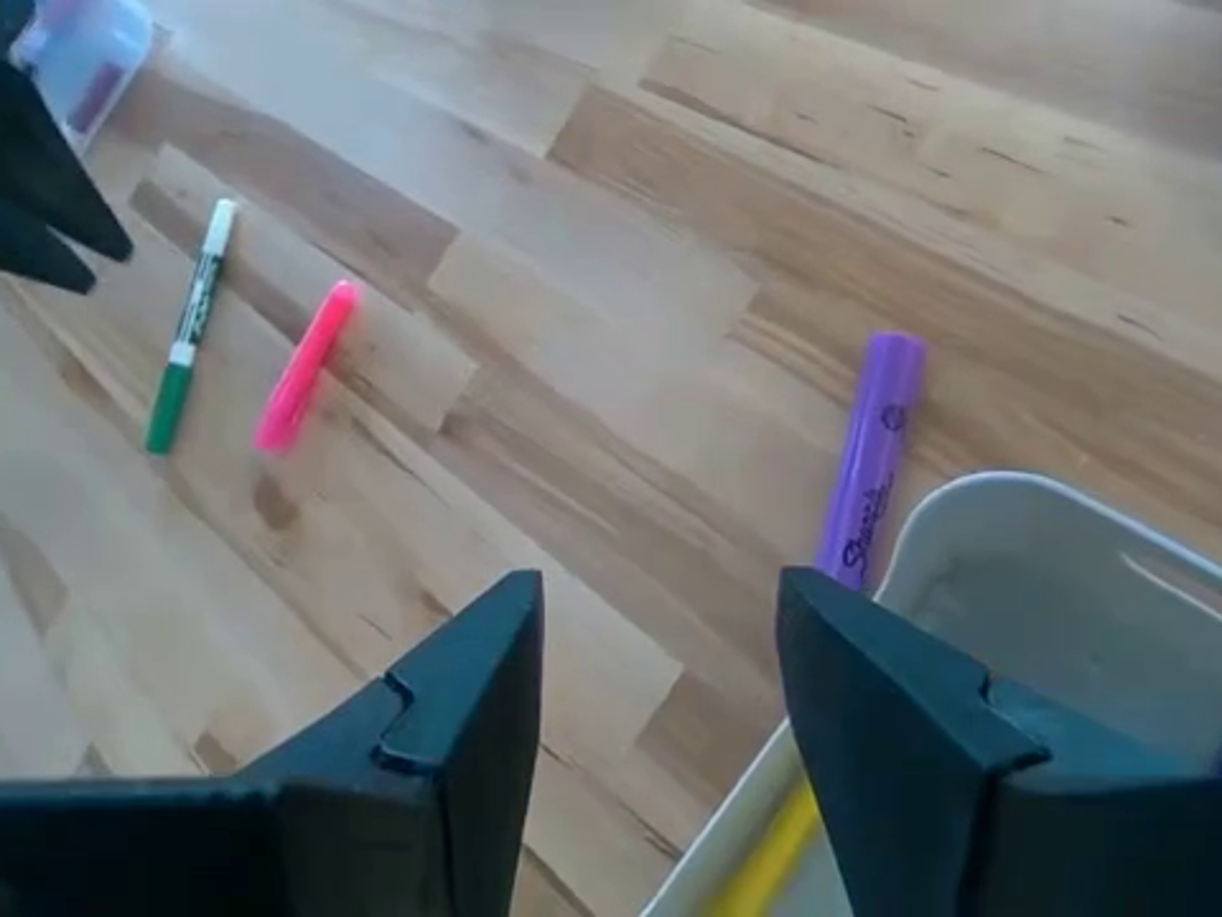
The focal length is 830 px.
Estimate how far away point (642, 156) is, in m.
0.334
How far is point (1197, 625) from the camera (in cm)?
22.8
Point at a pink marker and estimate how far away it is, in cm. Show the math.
Pixel: (288, 398)
Opposite edges: (268, 450), (345, 280)
Span in pixels = sqrt((345 - 268)^2 + (450 - 280)^2) = 187 px
Physical span: about 8.6 cm
Distance from the camera = focal length * physical span / span in pixels = 830 * 8.6 / 187 = 38.2 cm
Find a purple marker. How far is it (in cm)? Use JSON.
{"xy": [894, 357], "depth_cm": 26.2}
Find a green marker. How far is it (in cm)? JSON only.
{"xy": [199, 304], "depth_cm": 42.7}
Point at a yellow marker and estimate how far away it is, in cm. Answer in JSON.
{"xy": [759, 880], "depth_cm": 26.0}
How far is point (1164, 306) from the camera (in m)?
0.246
